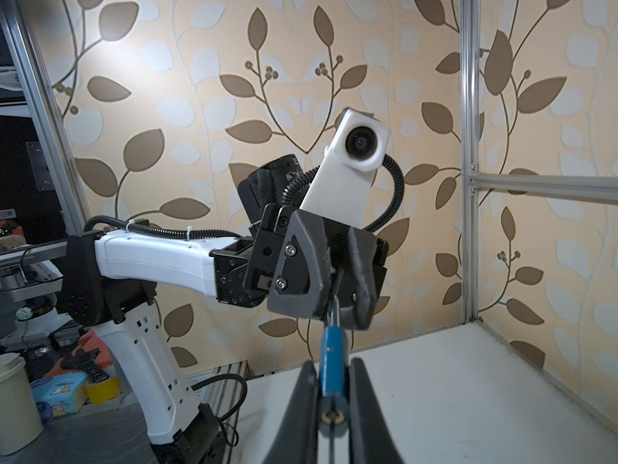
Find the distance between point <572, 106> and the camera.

44.7cm.

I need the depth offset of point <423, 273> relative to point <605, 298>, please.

36.3cm.

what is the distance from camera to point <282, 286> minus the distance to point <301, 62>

-47.1cm.

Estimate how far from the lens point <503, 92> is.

59.5cm.

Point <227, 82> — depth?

64.3cm.

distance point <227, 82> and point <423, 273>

74.6cm.

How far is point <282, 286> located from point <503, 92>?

75.1cm.

